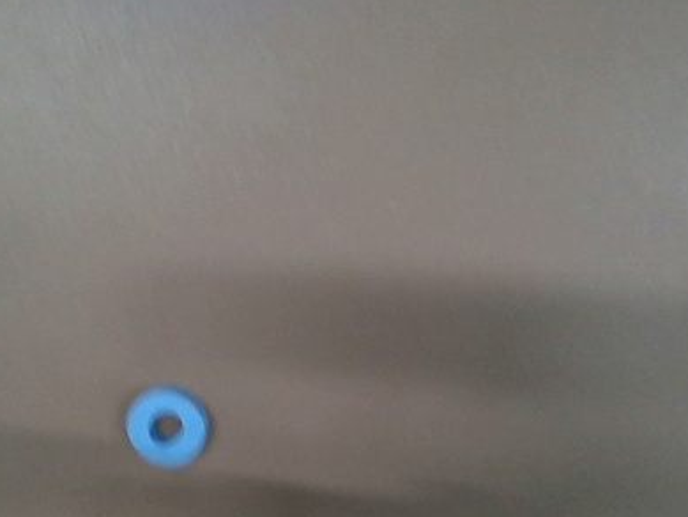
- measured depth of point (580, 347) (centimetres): 22.6
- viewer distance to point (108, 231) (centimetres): 21.0
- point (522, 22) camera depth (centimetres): 21.4
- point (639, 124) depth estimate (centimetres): 22.0
